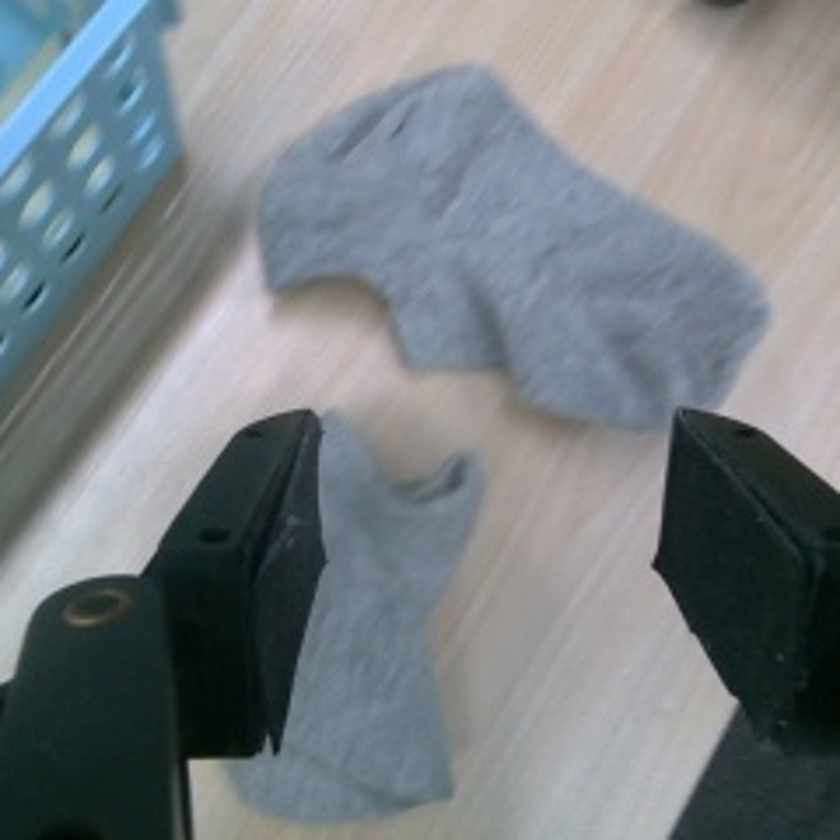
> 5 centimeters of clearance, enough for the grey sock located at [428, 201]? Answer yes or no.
no
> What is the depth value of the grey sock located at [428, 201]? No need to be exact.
I'd say 22 centimeters.
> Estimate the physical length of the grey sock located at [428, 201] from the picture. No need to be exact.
I'd put the grey sock located at [428, 201] at 15 centimeters.
